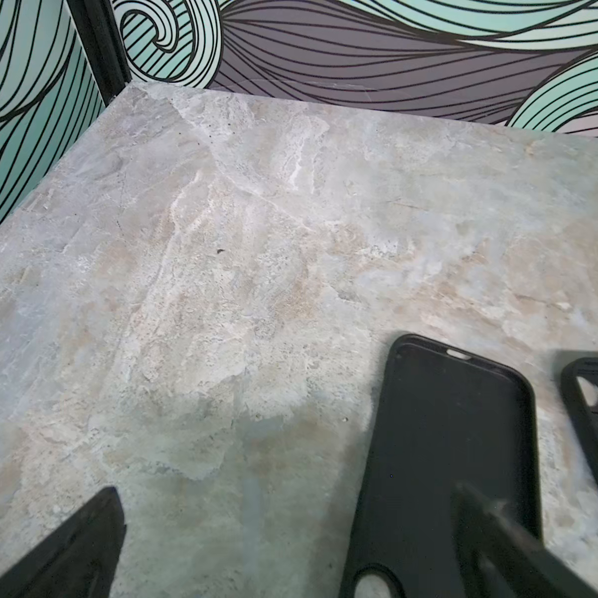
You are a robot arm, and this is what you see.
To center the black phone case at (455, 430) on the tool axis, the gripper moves 0.088 m right and 0.039 m down.
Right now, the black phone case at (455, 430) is 0.114 m from the gripper tips.
